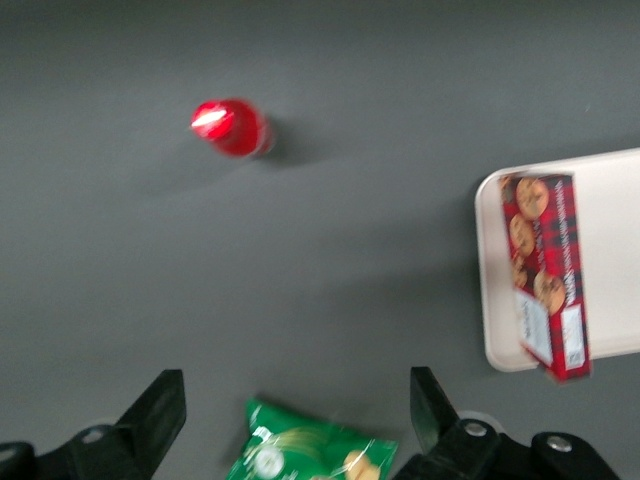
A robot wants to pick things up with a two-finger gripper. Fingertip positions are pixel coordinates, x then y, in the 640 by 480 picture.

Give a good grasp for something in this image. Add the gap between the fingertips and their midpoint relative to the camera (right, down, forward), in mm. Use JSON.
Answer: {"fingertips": [[199, 150], [257, 104]], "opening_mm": 60, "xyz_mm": [-77, -95, 312]}

